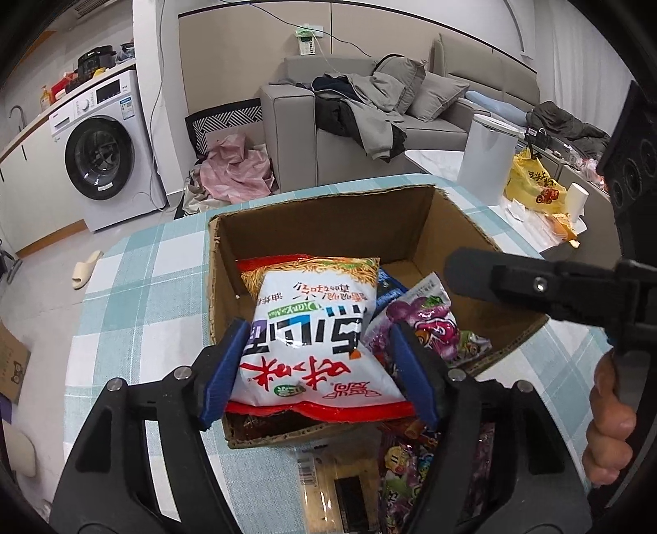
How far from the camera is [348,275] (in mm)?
127

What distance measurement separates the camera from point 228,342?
0.092m

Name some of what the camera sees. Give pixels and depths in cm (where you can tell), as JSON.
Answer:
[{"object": "purple grape-candy bag", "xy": [427, 324]}, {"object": "open cardboard box", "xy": [411, 221], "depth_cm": 26.1}, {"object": "white-and-red noodle-snack bag", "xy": [315, 329], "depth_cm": 10.0}]

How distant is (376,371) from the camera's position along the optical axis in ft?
0.307

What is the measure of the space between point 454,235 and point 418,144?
149.8cm

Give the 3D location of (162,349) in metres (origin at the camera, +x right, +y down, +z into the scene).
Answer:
(-0.185, 0.107, 0.238)

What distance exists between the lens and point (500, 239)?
333 millimetres

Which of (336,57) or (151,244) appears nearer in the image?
(151,244)

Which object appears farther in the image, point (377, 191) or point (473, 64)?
point (473, 64)

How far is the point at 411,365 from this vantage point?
86mm

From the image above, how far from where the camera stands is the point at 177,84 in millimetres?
1298

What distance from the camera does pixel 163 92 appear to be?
3.382ft

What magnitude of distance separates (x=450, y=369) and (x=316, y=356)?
5.1cm

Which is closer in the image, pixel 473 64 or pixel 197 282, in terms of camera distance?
pixel 197 282

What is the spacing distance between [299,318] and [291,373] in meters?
0.023

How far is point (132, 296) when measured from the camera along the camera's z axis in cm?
29.3

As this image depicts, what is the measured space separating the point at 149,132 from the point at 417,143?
172.4 centimetres

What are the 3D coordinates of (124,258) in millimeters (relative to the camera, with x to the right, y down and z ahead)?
(-354, 2, 353)
